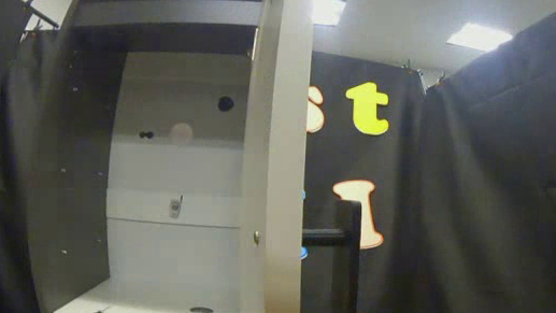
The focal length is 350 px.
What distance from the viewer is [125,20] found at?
55.9 cm

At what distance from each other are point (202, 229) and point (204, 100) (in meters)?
0.341

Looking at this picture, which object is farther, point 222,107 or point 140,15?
point 222,107

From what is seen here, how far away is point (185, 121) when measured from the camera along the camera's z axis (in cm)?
80.9

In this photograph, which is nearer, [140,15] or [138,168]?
[140,15]

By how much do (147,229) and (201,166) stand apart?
0.207 meters

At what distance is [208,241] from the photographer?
0.755 meters

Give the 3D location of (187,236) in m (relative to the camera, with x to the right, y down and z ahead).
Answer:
(-0.207, 0.198, 0.754)

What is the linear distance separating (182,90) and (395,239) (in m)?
1.046

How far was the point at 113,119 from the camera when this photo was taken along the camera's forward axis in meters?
0.777

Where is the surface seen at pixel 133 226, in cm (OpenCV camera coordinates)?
(-33.6, 17.5, 74.8)

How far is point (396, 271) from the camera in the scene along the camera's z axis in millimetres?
1305

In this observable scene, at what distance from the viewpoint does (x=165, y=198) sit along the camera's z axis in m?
0.768

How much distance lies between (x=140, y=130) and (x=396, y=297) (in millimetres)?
1184

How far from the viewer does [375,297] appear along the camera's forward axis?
1266 mm

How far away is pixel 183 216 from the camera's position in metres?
0.762

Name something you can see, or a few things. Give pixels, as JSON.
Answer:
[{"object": "grey cabinet", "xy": [74, 194]}, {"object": "black door handle", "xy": [345, 292]}, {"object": "cabinet door", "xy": [281, 130]}]
